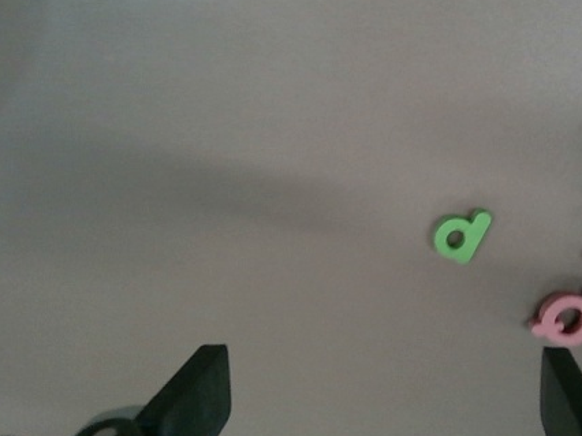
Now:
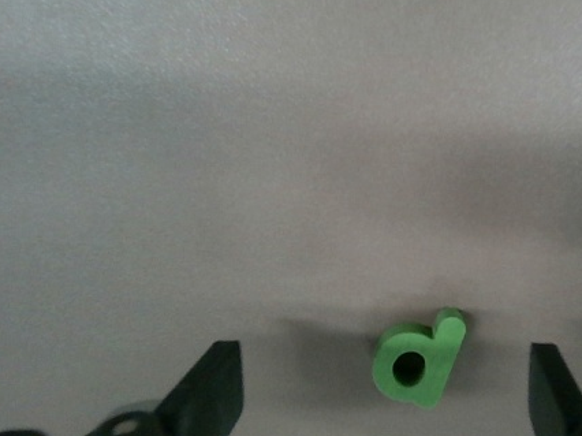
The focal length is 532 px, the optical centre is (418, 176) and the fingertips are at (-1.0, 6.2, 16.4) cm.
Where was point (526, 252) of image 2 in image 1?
[528, 181]
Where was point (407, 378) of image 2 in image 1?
[454, 245]
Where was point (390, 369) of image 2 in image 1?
[444, 238]
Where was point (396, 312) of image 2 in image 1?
[451, 207]
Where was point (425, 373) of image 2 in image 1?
[464, 243]
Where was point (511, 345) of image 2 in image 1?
[514, 233]
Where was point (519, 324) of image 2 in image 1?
[520, 222]
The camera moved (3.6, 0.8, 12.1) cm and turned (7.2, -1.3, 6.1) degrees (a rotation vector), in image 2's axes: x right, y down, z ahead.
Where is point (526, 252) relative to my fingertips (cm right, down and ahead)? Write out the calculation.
In image 1: (528, 181)
Lens distortion: small, but the shift is too small to rely on once the turn is undone
Depth ≈ 17.0 cm
Right of the camera = (x − centre x) × depth / focal length = (526 − 418) × 17.0 / 532 = 3.5 cm
Down from the camera = (y − centre y) × depth / focal length = (252 − 176) × 17.0 / 532 = 2.4 cm
From the fingertips = (right, down, depth) − fingertips = (3.5, 2.4, 17.0) − (-1.0, 6.2, 16.4) = (4.5, -3.8, 0.6) cm
Would closing now pinch that exact spot? no
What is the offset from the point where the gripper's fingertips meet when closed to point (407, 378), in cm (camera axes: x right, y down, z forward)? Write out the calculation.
In image 1: (454, 245)
Lens distortion: small
With the camera's turn undone = (454, 245) rotated by (-7.2, 1.3, -6.1) degrees = (478, 310)
Parallax in x = 478 − 407 = 71 px
Pixels from centre = 478 − 418 = 60 px
Depth = (focal length × move right − pixels from centre × move ahead) / parallax = (532 × 3.6 − 60 × 12.1) / 71 = (1915.2 − 726) / 71 = 1189.2 / 71 = 16.7 cm
Right of the camera = (x − centre x) × depth / focal length = (407 − 418) × 16.7 / 532 = -0.3 cm
Down from the camera = (y − centre y) × depth / focal length = (378 − 176) × 16.7 / 532 = 6.3 cm
From the fingertips = (right, down, depth) − fingertips = (-0.3, 6.3, 16.7) − (-1.0, 6.2, 16.4) = (0.7, 0.1, 0.3) cm
Would closing now pinch that exact spot? yes
